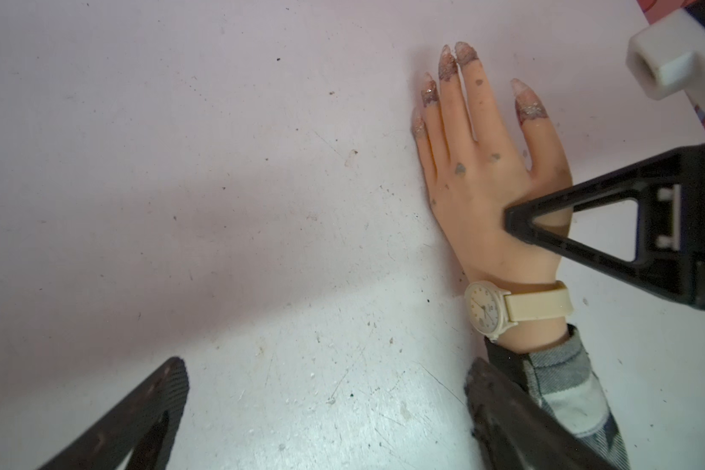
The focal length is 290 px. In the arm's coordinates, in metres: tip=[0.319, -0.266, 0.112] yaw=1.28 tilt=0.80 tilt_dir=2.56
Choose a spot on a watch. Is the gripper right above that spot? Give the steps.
Watch: at (518, 308)
Spot straight below the gripper: (279, 339)
Error right in the image ≈ 0.140 m
Error up in the image ≈ 0.018 m
Image right, in the arm's axes = (cos(yaw), sin(yaw)) = (cos(1.28), sin(1.28)) = (0.287, 0.958)
Image up, in the arm's axes = (-sin(yaw), cos(yaw)) = (-0.958, 0.287)
Move = error right × image right + error up × image up = 0.140 × (0.287, 0.958) + 0.018 × (-0.958, 0.287) = (0.023, 0.139) m
Target = tip + move = (0.319, -0.266) + (0.023, 0.139) = (0.342, -0.127) m
Distance to move = √(0.023² + 0.139²) = 0.141 m
Lined up (within 0.02 m)? 0.141 ≥ 0.02, so no
